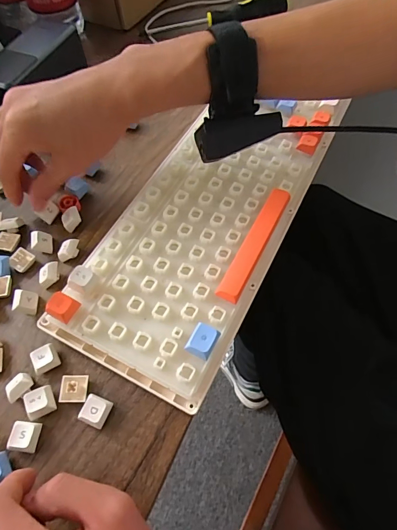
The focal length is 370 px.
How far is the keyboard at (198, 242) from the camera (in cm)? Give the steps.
Edges: (327, 133), (172, 406)
Real size ~ 28.0 cm
Apparent size = sqrt((327 - 172)**2 + (406 - 133)**2) = 314 px
Depth = focal length * real size / apparent size = 370 * 28.0 / 314 = 33.0 cm
